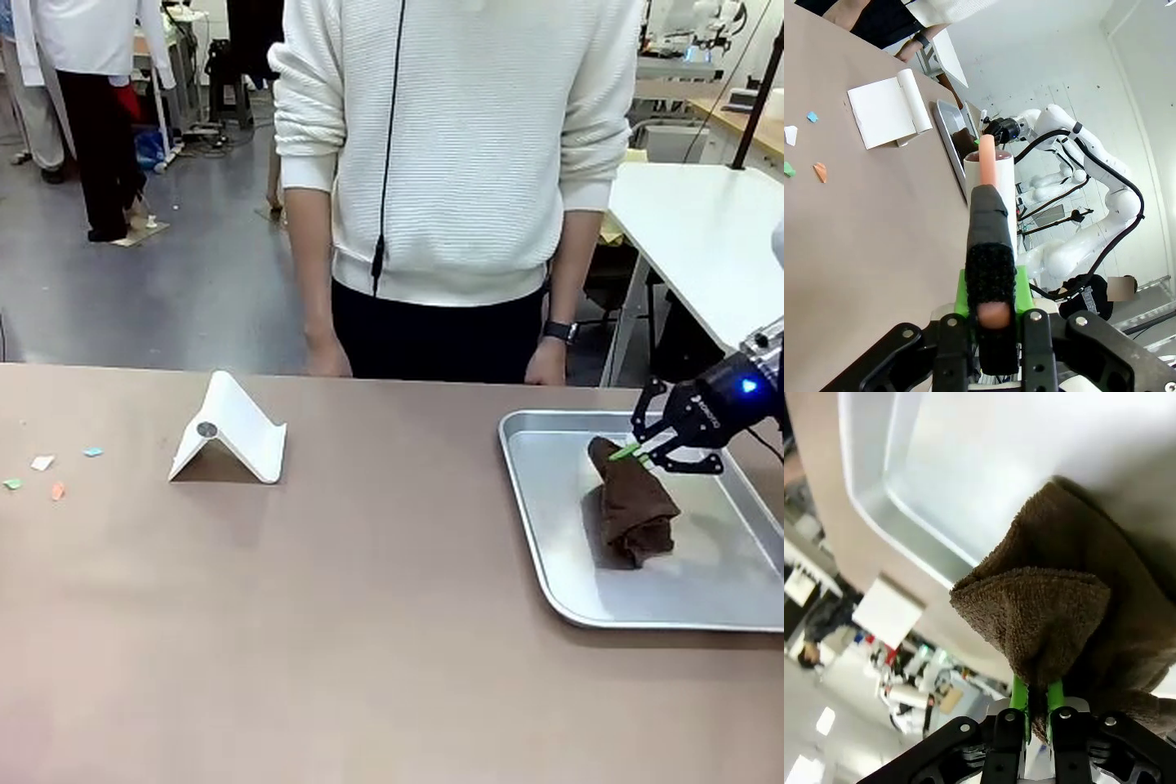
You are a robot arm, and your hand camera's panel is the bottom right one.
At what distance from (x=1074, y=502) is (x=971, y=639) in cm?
46.3

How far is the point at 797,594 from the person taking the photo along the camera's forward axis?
425.3cm

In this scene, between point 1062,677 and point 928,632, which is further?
point 928,632

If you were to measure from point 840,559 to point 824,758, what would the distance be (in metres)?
3.193

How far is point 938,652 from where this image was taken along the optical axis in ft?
7.449

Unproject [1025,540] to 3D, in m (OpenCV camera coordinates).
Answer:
(0.019, -0.020, 0.122)

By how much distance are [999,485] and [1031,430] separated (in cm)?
4.4

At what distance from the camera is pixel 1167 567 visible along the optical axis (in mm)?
126

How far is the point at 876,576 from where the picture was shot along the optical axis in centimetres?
56.0

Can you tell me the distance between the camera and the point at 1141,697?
0.119m

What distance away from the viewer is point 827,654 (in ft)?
16.380

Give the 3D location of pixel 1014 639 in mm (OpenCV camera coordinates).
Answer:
(14, 20, 116)

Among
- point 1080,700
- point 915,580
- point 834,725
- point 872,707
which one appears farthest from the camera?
point 872,707

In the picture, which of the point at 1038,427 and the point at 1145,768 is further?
the point at 1038,427

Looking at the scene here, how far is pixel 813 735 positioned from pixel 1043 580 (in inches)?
158.43

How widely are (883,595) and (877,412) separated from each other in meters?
0.417

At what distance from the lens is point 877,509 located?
22.8cm

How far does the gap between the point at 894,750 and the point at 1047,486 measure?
17.454 feet

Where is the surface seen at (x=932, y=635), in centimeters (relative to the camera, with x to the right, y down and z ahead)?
(-13.7, 13.7, 84.0)

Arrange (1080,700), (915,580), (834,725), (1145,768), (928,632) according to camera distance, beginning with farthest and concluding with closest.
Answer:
(834,725) → (928,632) → (915,580) → (1080,700) → (1145,768)

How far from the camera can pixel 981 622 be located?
0.423 feet

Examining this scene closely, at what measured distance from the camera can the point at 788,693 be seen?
3628 millimetres
